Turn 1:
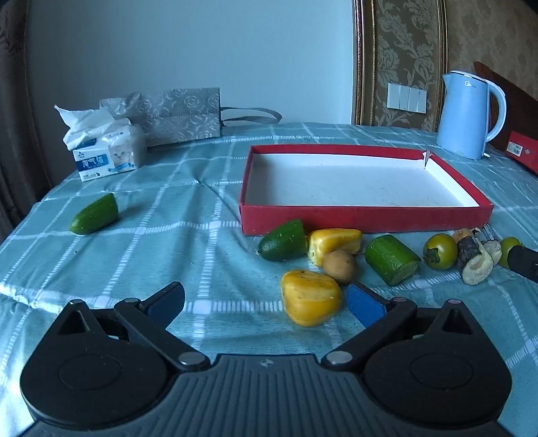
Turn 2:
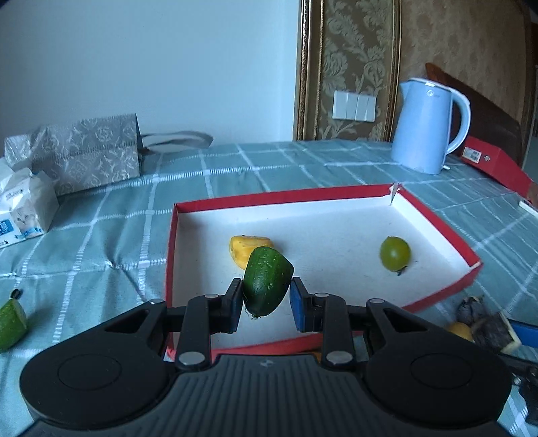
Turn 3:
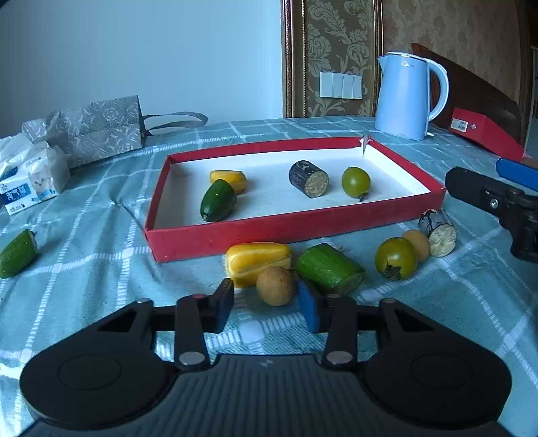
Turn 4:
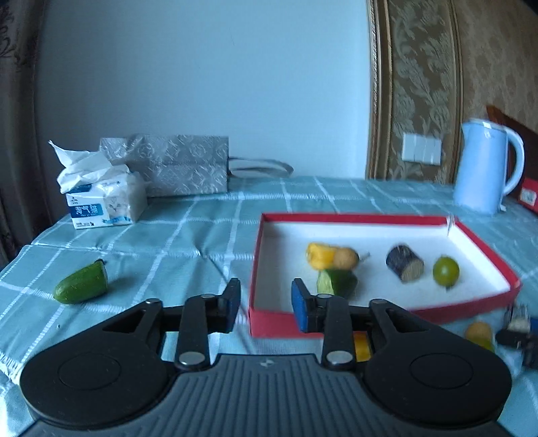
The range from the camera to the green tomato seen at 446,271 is 23 cm.
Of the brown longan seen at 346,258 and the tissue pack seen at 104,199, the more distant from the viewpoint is the tissue pack.
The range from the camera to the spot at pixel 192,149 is 48 cm.
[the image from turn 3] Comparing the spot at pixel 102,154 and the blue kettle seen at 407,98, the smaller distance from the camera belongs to the spot at pixel 102,154.
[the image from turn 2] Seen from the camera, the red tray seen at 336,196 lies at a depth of 33 cm.
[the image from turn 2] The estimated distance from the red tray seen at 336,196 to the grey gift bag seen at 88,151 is 42 cm.
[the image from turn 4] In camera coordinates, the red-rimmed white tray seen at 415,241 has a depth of 33 cm.
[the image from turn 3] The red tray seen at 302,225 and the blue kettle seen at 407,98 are 55 cm apart.
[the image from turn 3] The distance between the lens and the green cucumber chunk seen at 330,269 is 15 cm.
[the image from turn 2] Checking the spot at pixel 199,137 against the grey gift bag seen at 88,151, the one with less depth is the grey gift bag seen at 88,151.
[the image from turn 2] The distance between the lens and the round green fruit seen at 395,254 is 23 cm.
